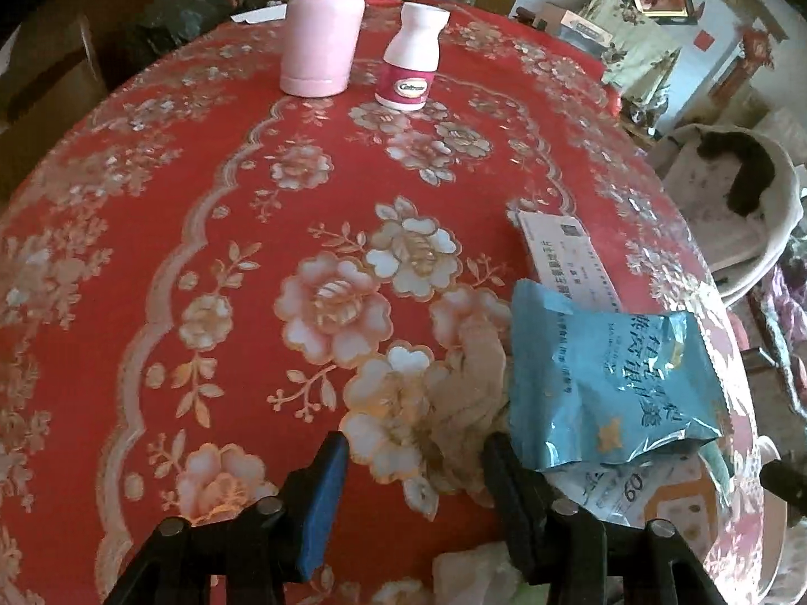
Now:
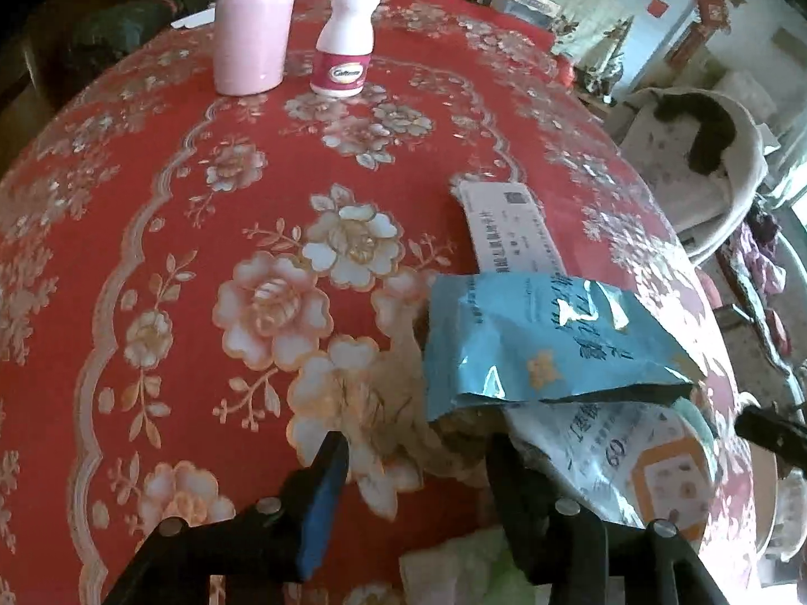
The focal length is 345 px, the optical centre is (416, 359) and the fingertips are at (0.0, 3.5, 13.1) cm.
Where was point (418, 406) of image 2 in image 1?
[467, 416]
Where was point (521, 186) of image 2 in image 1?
[574, 218]
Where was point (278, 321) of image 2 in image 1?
[340, 320]
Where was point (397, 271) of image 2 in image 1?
[454, 286]
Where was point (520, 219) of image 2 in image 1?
[577, 251]
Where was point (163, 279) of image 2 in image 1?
[225, 266]
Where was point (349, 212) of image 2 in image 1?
[412, 224]
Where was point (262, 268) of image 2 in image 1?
[326, 268]
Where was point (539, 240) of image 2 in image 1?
[595, 272]
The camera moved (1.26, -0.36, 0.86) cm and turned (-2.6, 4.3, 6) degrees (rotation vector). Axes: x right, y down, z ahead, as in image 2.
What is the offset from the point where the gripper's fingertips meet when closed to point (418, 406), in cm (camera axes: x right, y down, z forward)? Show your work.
Same point in image 1: (467, 416)
Lens distortion: small
With the camera's turn undone = (467, 416) rotated by (2.6, -4.3, -6) degrees = (445, 395)
Shift in x = 445 - 418 = 27 px
Pixels from centre = 445 - 416 = 29 px
Depth = (focal length * move right - pixels from centre * move ahead) / shift = (345 * 1.26 - 29 * 0.86) / 27 = (434.7 - 24.94) / 27 = 409.76 / 27 = 15.2 cm
Right of the camera = (x - centre x) * depth / focal length = (418 - 416) * 15.2 / 345 = 0.1 cm
Down from the camera = (y - centre y) * depth / focal length = (406 - 359) * 15.2 / 345 = 2.1 cm
From the fingertips = (right, down, depth) - fingertips = (0.1, 2.1, 15.2) - (0.0, 3.5, 13.1) = (0.1, -1.4, 2.1) cm
Would the fingertips close on that exact spot? no
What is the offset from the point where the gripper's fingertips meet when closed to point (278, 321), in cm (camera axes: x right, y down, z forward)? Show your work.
Same point in image 1: (340, 320)
Lens distortion: too large to triangulate
Depth by eye ~ 14.7 cm
Right of the camera ~ -6.2 cm
Down from the camera ~ -1.8 cm
From the fingertips = (right, down, depth) - fingertips = (-6.2, -1.8, 14.7) - (0.0, 3.5, 13.1) = (-6.2, -5.3, 1.6) cm
Would the fingertips close on that exact spot? no
